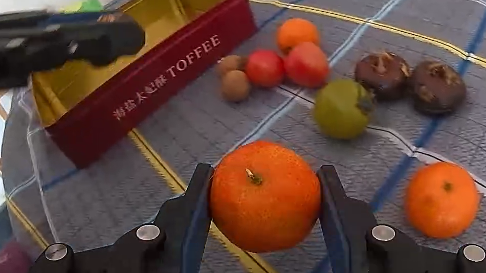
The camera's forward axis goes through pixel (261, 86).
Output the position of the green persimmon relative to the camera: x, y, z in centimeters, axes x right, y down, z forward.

(4.7, 1.1, 18.2)

